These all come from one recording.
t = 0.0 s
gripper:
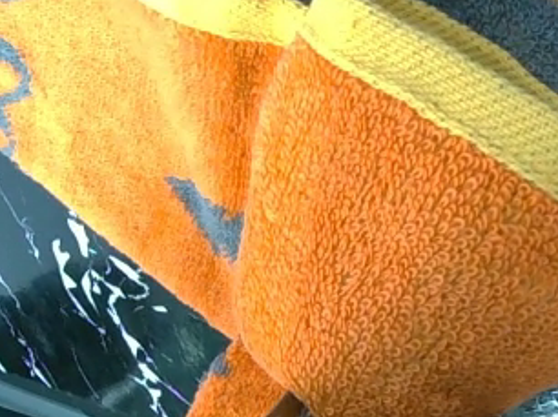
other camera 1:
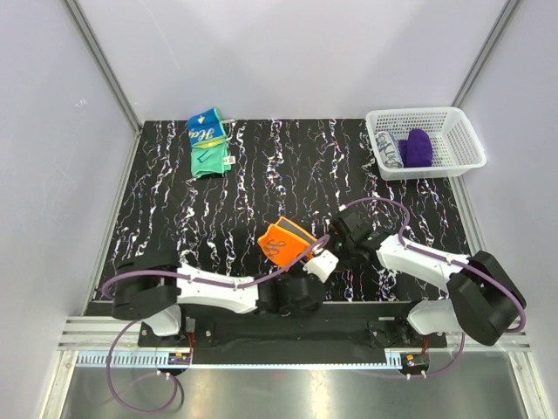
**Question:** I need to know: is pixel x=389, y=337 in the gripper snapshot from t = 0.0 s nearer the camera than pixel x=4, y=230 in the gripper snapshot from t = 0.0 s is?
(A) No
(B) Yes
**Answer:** B

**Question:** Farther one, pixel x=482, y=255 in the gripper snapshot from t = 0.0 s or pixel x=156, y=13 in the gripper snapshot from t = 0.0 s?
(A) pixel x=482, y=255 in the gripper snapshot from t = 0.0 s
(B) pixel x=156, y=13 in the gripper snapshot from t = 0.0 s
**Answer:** B

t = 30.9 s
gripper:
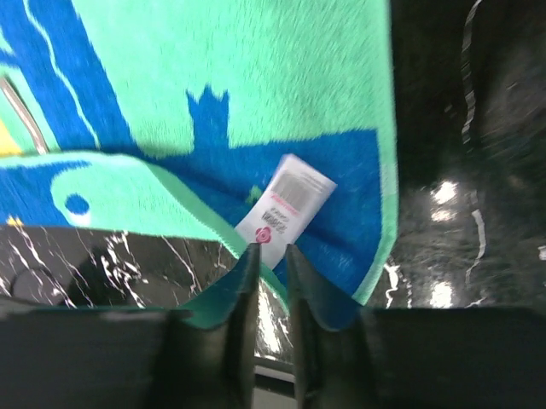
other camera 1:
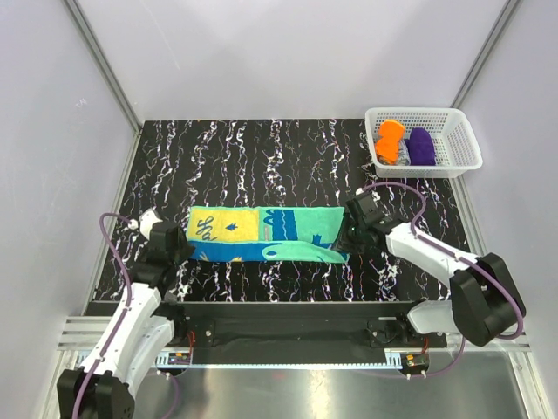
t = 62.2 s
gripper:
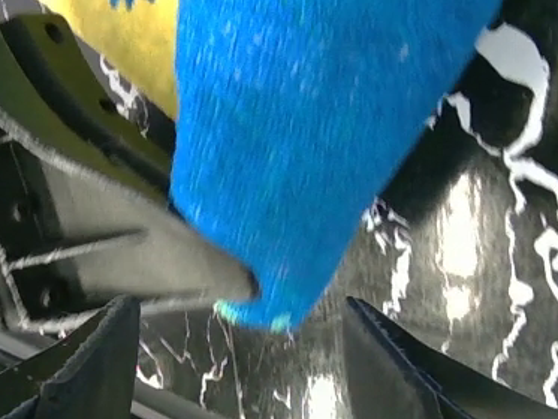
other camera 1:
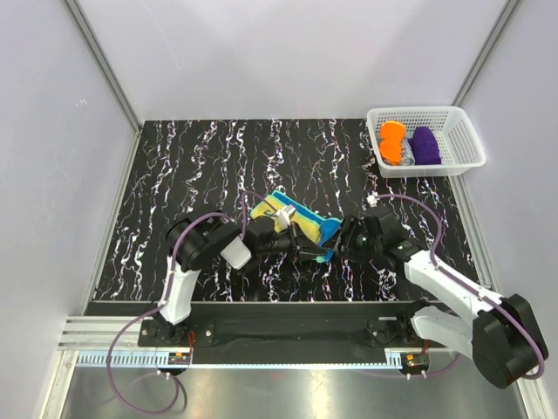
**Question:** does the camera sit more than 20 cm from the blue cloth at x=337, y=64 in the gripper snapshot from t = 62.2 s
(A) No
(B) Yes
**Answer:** A

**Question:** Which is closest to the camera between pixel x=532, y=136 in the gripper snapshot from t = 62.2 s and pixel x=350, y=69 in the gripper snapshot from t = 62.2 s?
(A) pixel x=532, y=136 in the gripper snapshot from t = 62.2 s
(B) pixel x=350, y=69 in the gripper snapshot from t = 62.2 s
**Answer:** B

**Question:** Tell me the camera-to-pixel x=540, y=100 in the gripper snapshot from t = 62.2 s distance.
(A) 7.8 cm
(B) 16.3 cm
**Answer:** B

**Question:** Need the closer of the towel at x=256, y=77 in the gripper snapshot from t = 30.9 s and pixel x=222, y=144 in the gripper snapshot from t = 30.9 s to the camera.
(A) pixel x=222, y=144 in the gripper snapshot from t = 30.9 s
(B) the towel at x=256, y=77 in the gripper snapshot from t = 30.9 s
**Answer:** B

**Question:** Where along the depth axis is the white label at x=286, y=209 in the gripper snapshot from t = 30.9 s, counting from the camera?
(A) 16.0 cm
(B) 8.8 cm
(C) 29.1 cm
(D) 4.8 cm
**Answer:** A

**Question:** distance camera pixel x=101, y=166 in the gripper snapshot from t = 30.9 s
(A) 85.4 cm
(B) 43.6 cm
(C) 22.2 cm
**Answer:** C

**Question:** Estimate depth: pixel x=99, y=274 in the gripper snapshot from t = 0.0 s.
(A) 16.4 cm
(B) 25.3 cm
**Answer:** B

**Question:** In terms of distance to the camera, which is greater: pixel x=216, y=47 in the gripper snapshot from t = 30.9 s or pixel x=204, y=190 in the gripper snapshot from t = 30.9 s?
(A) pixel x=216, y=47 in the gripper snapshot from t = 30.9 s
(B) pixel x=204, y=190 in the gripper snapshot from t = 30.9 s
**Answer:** B

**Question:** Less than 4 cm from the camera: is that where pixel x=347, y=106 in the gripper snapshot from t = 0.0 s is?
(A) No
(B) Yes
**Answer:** A

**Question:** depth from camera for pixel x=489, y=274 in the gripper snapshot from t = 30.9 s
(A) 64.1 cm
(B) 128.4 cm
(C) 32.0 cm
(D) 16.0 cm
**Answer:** D

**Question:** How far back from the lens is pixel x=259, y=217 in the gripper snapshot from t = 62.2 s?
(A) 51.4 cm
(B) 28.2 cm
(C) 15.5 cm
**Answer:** C

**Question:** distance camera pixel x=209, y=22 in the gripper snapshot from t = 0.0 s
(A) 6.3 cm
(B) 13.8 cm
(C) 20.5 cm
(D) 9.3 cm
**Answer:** B

